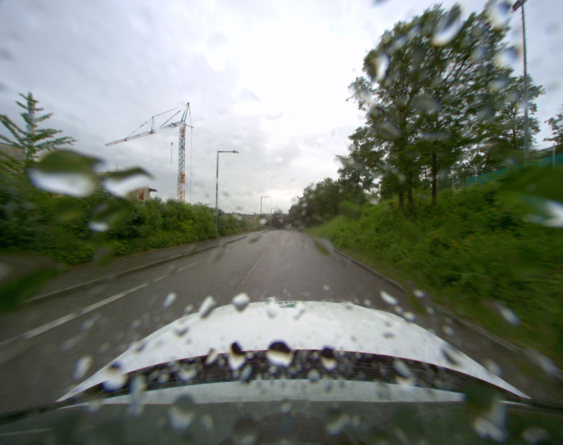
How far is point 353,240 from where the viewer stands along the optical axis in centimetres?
1072

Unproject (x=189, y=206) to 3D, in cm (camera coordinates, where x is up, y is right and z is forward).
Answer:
(116, -774, 1692)

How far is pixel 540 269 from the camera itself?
2946 millimetres

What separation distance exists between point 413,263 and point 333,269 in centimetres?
229

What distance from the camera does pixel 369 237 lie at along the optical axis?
902 centimetres

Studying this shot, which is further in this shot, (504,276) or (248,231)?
(248,231)

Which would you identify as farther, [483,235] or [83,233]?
[83,233]

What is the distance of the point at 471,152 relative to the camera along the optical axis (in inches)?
273

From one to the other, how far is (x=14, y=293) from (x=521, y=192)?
42.1ft

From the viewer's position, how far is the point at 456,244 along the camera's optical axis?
4.04 m

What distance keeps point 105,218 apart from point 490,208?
39.9 feet

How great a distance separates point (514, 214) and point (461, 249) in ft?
7.77

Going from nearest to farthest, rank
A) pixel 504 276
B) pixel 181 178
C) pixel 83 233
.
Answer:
pixel 504 276
pixel 83 233
pixel 181 178

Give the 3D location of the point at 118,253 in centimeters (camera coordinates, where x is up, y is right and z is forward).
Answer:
(-125, -670, 845)

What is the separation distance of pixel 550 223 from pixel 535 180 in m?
2.62

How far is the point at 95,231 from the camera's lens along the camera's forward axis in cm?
785

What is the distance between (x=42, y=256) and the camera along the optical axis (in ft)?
19.4

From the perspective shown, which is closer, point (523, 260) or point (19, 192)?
point (523, 260)

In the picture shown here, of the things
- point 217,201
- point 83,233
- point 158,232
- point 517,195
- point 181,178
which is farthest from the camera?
point 181,178

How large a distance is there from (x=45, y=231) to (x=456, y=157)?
12.9 meters

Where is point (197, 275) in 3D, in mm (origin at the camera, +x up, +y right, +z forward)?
(-1583, -2587, 6195)

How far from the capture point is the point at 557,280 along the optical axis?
2.67 m

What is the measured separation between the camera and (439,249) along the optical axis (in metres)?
4.71
